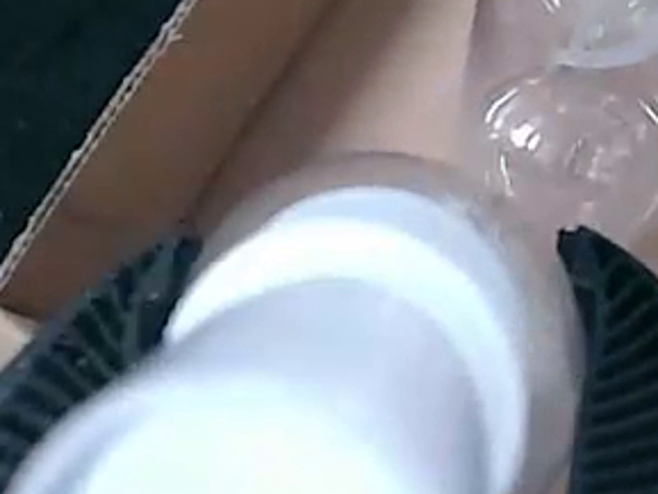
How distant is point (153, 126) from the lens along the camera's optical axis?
16.5 cm

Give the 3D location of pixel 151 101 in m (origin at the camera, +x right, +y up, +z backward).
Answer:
(-0.028, 0.023, -0.161)

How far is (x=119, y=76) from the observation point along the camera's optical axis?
19.6cm

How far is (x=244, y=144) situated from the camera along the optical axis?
0.197 meters

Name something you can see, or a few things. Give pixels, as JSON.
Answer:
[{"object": "bottle", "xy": [331, 360]}]

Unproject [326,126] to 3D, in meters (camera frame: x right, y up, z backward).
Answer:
(0.000, 0.023, -0.195)

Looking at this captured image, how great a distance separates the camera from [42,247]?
0.506ft

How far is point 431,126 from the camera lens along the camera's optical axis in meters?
0.193

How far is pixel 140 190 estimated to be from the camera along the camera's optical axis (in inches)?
6.81

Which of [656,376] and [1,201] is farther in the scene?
[1,201]

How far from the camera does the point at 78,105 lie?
19.6cm

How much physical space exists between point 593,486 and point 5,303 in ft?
0.306

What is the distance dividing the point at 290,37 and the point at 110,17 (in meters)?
0.036

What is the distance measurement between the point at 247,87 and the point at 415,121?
3.2cm

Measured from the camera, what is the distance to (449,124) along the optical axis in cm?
19.4

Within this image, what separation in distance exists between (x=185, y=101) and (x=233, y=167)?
0.028 m
